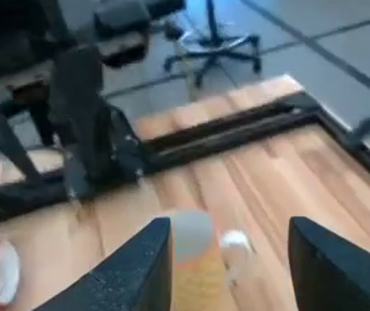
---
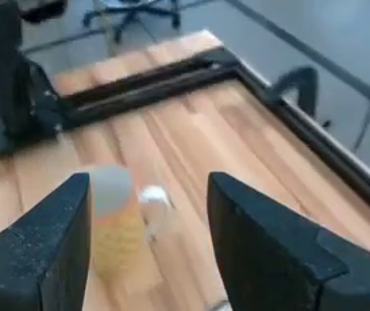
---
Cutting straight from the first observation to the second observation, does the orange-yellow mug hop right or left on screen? left
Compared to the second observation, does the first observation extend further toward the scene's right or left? left
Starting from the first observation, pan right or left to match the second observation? right
